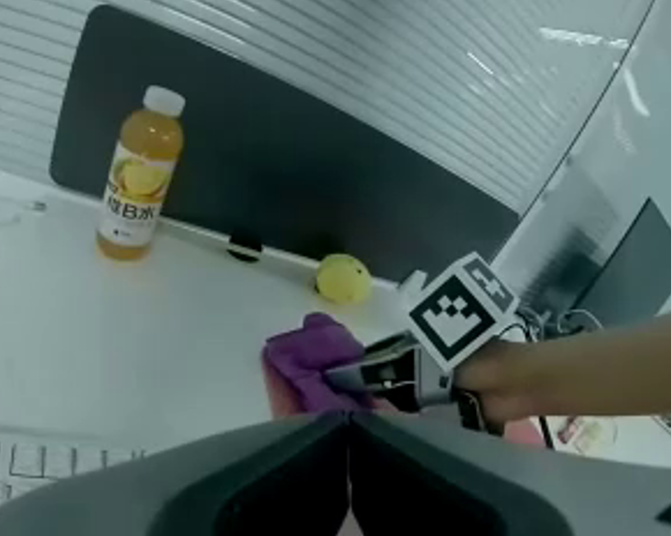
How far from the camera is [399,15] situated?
1.358ft

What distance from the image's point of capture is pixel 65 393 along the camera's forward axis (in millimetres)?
230

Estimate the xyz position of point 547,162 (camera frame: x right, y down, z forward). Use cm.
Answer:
(45.6, -22.3, 65.8)

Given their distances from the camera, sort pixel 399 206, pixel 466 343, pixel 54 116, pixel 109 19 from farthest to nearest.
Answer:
pixel 399 206, pixel 54 116, pixel 109 19, pixel 466 343

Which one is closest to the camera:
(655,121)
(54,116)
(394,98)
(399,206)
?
(54,116)

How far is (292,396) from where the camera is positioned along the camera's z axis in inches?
13.79

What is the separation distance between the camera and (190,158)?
0.42m

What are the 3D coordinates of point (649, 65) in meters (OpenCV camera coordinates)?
(0.750, -0.474, 0.578)

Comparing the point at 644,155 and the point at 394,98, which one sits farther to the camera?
the point at 644,155

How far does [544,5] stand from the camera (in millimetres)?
450

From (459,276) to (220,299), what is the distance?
28.4 cm

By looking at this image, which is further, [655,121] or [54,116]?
[655,121]

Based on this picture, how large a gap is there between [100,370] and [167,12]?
0.40 meters

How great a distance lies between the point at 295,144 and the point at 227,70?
130 mm

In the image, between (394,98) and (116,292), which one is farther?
(394,98)

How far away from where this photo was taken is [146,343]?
31.2 cm

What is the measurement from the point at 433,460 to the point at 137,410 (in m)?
0.27

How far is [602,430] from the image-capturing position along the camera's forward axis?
23.46 inches

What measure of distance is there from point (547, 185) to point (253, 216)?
62.6 centimetres

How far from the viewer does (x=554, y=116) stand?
592 mm

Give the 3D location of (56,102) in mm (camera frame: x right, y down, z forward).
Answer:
(-356, -203, 348)

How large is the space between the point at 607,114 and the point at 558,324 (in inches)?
21.16

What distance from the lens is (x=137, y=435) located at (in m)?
0.24
